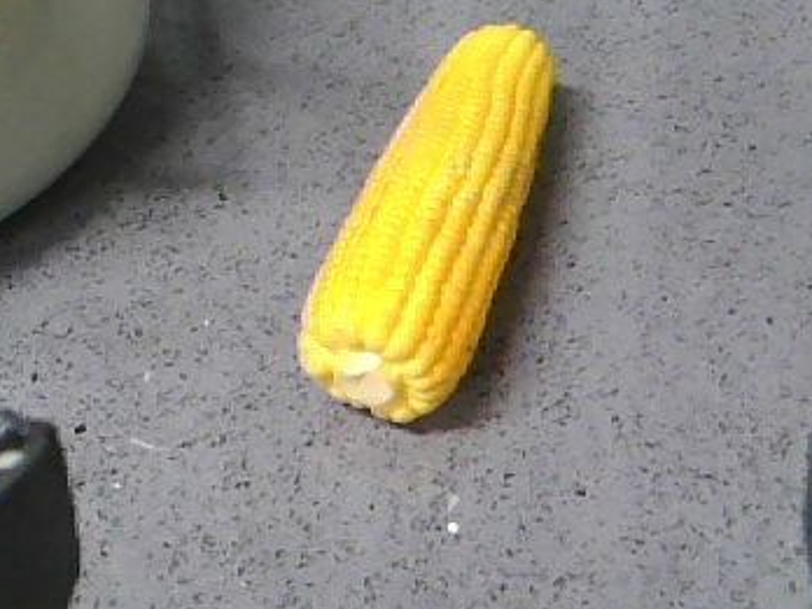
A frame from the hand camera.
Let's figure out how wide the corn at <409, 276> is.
Roughly 1.9 inches.
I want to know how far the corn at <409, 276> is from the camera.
Roughly 12.4 inches.
